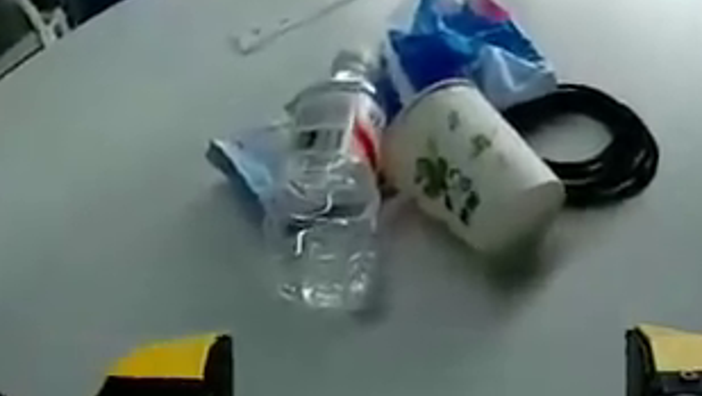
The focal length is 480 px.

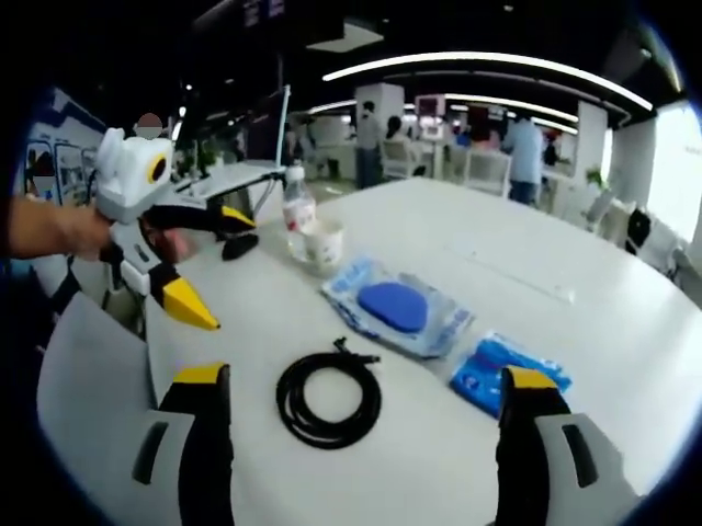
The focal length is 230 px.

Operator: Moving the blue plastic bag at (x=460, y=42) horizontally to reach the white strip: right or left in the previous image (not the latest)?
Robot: left
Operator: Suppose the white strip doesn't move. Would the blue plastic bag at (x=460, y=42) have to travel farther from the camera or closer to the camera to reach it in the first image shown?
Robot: farther
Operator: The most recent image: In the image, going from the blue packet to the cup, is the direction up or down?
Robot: up
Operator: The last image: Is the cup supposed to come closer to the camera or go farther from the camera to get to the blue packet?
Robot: closer
